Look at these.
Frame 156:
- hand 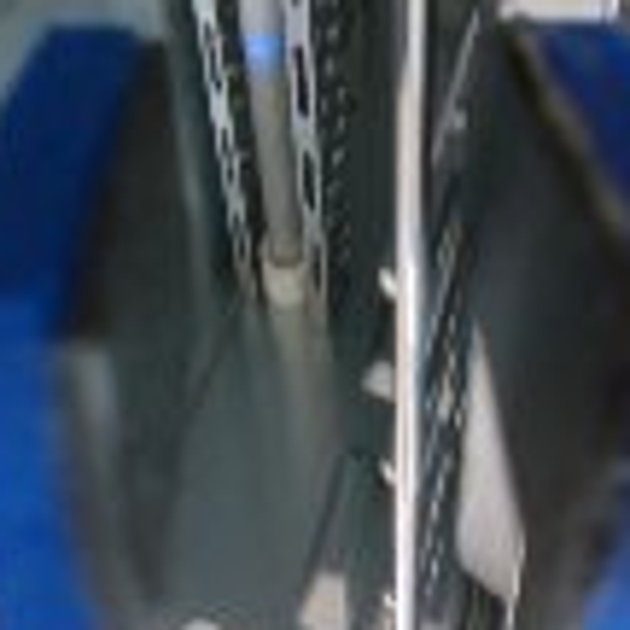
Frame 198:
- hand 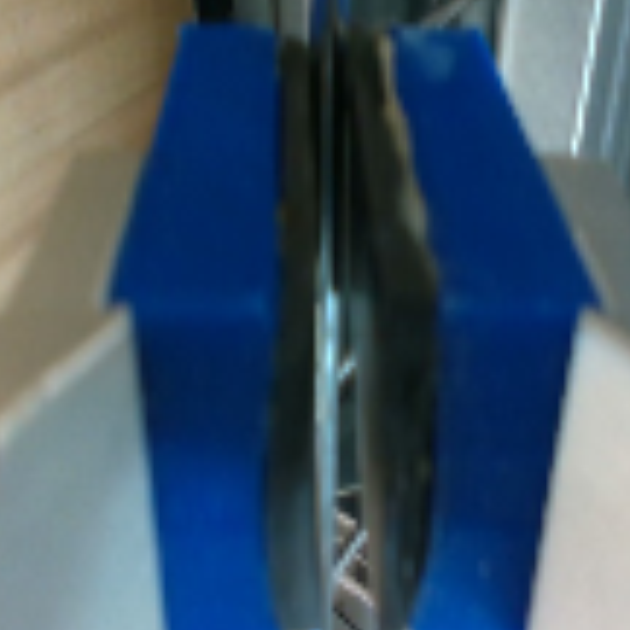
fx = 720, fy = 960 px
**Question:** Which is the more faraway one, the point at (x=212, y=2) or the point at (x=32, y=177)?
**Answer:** the point at (x=212, y=2)

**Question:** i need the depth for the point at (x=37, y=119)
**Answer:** 15.5 centimeters

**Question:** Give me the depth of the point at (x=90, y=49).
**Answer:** 16.2 centimeters

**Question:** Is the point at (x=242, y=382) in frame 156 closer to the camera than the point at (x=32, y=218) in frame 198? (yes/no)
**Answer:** no

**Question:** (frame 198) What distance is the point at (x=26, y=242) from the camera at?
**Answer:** 15.9 centimeters

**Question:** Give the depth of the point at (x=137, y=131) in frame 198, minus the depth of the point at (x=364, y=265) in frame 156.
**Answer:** -6.5 centimeters

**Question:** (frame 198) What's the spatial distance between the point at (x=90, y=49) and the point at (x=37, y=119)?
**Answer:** 1.7 centimeters

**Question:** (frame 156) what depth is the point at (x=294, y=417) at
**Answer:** 21.6 centimeters

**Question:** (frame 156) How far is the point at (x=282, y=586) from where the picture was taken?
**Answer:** 19.1 centimeters

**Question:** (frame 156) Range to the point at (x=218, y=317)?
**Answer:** 23.2 centimeters

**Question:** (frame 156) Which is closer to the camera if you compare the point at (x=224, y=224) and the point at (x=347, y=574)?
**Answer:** the point at (x=347, y=574)

